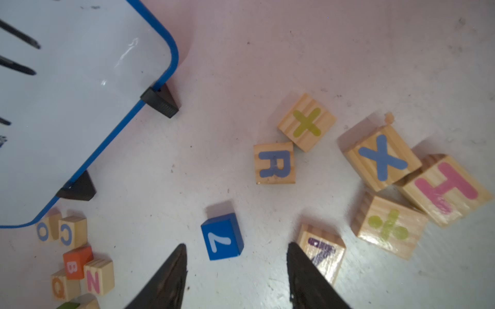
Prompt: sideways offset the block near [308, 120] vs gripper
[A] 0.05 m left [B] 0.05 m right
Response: B

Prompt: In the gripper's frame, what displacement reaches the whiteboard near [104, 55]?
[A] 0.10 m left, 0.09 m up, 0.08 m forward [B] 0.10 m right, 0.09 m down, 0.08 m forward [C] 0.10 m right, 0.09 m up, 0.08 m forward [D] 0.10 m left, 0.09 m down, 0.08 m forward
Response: A

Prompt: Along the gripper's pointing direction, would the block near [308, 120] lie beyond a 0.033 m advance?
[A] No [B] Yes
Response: B

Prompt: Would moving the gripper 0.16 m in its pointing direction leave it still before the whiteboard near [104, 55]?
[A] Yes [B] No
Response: B

